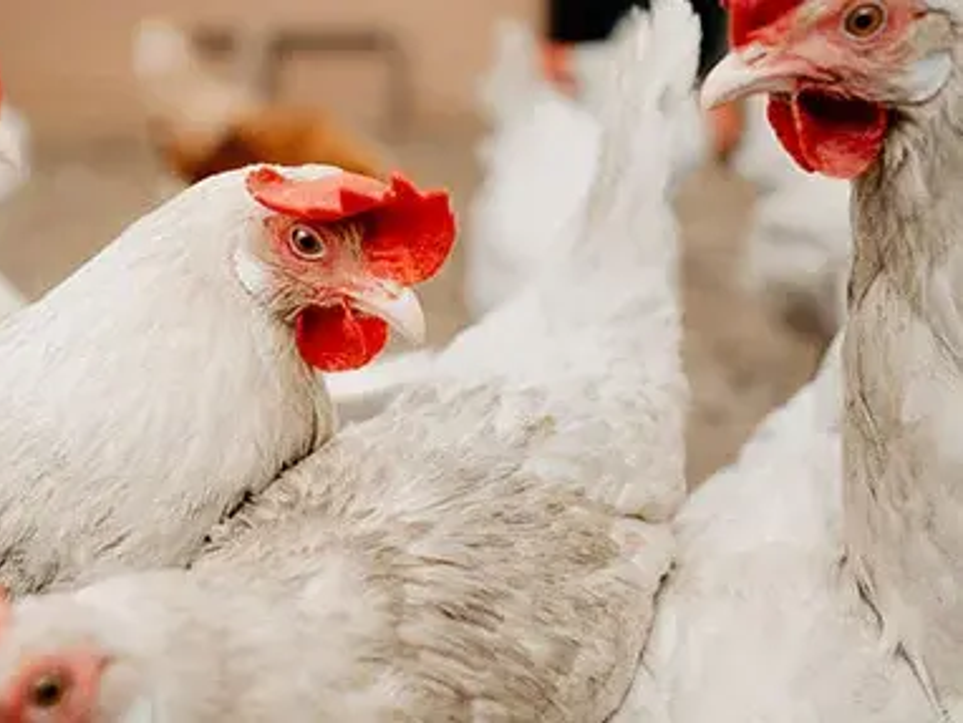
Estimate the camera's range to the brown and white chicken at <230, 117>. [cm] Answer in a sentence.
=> The brown and white chicken at <230, 117> sits about 290 cm away.
